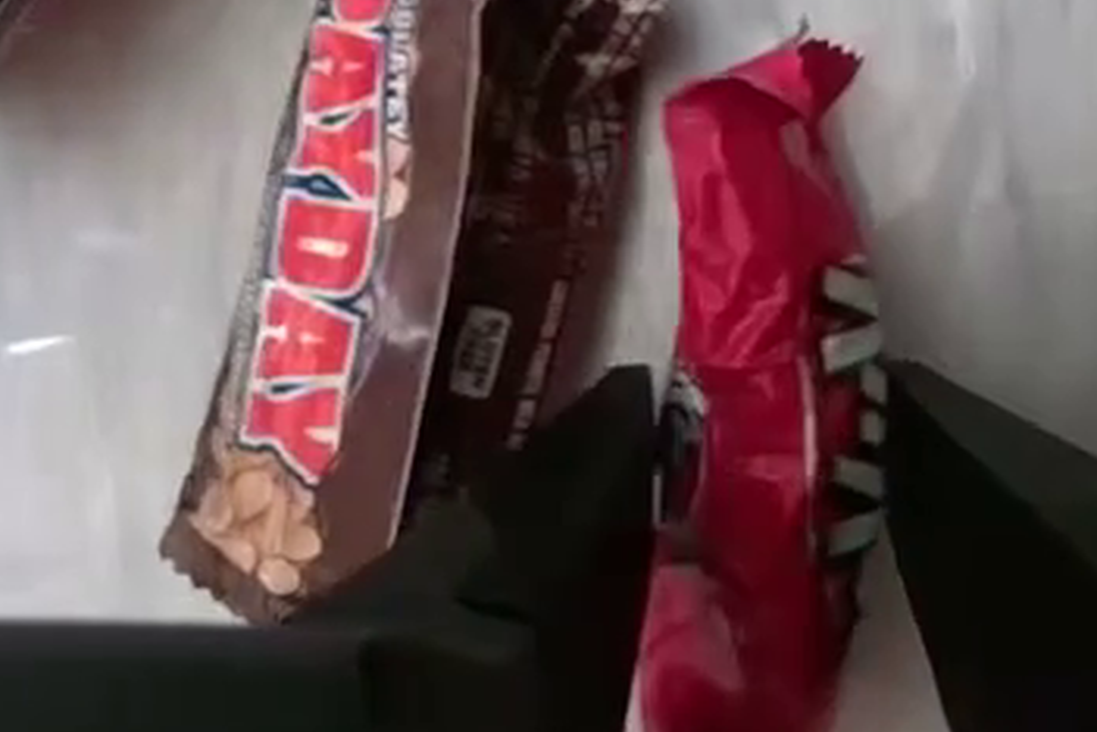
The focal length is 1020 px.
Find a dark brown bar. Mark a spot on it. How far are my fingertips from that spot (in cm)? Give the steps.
Where the fingertips would meet: pixel (781, 427), depth ~ 11.0 cm
Dark brown bar: pixel (382, 314), depth ~ 10.0 cm
Ahead = object depth - fingertip depth = 10.0 - 11.0 = -1.0 cm
Right of the fingertips ~ -4.0 cm
Down from the fingertips ~ -1.3 cm
Straight-line distance = sqrt(ahead**2 + right**2 + down**2) = sqrt((-1.0)**2 + (-4.0)**2 + (-1.3)**2) = 4.3 cm
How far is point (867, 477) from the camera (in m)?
0.098
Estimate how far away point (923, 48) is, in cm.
11.0
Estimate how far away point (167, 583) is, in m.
0.133
